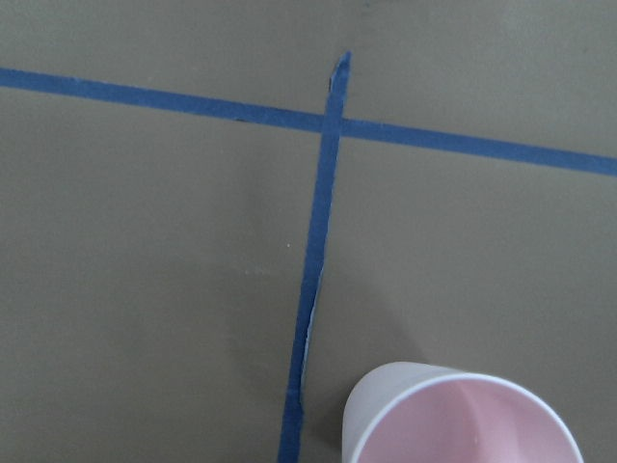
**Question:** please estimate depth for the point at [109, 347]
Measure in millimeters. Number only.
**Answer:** 219

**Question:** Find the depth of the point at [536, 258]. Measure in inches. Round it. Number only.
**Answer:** 9

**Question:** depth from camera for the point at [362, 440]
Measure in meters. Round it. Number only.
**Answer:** 0.15

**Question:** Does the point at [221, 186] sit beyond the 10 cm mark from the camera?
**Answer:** yes

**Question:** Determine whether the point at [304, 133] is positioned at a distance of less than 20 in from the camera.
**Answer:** yes

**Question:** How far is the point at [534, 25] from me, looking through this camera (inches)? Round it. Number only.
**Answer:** 10

